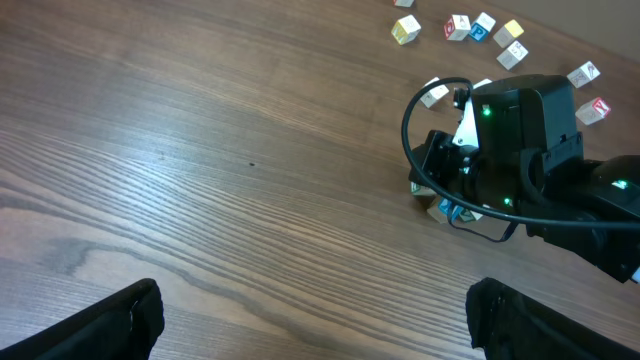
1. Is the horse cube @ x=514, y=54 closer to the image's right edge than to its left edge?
yes
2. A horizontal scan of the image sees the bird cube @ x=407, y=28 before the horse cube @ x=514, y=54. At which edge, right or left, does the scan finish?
right
